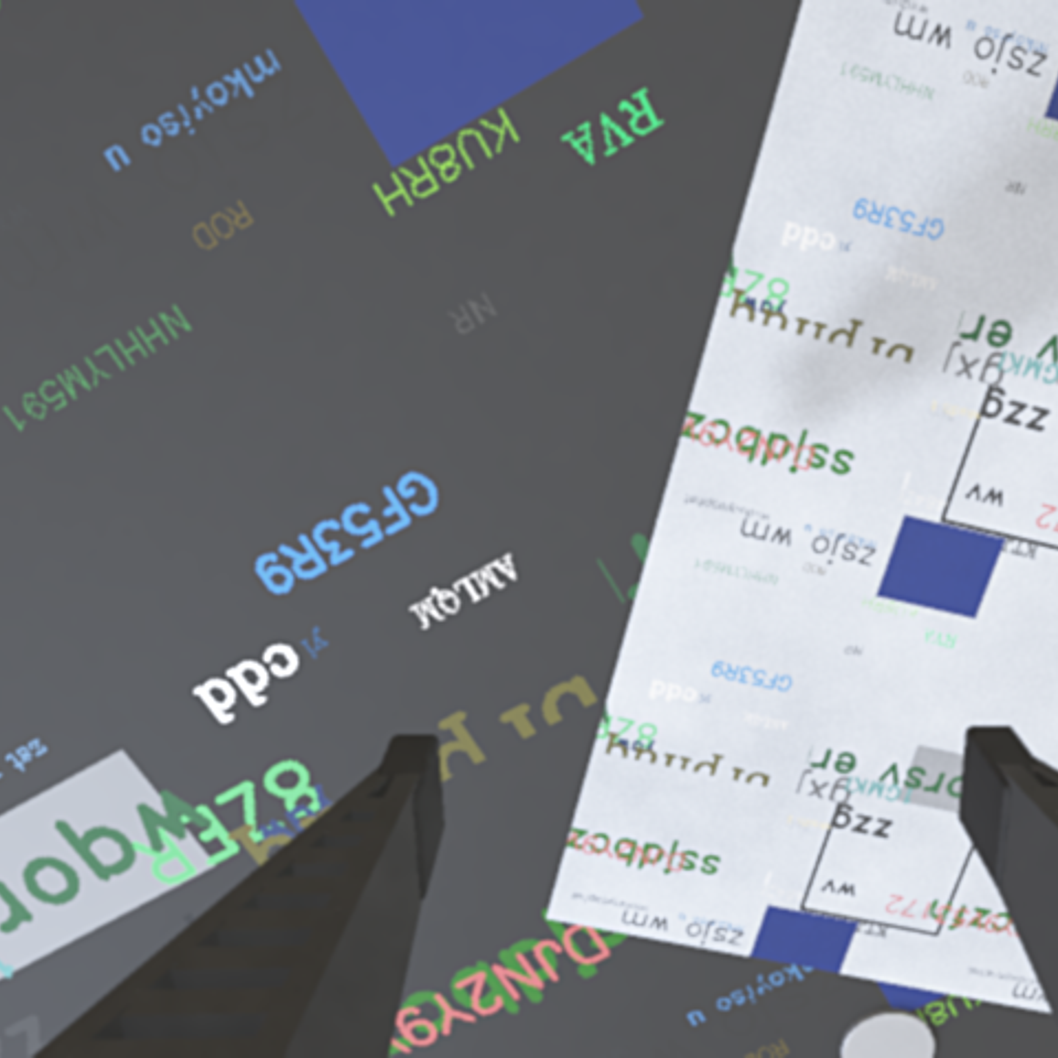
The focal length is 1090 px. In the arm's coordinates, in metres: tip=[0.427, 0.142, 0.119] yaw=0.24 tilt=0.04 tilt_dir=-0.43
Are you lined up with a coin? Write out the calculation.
Coin: pixel (889, 1037)
Where the gripper would land: (656, 556)
Error right in the picture ≈ 0.054 m
Error up in the picture ≈ -0.121 m
Picture right, in the arm's axes = (cos(yaw), sin(yaw)) = (cos(0.24), sin(0.24)) = (0.971, 0.238)
Picture up, in the arm's axes = (-sin(yaw), cos(yaw)) = (-0.238, 0.971)
Move = error right · picture right + error up · picture up = 0.054 · (0.971, 0.238) + (-0.121) · (-0.238, 0.971) = (0.081, -0.105) m
Target = tip + move = (0.427, 0.142) + (0.081, -0.105) = (0.508, 0.037) m
Length of the move = √(0.081² + (-0.105)²) = 0.133 m
Lined up (within 0.02 m)? 0.133 ≥ 0.02, so no
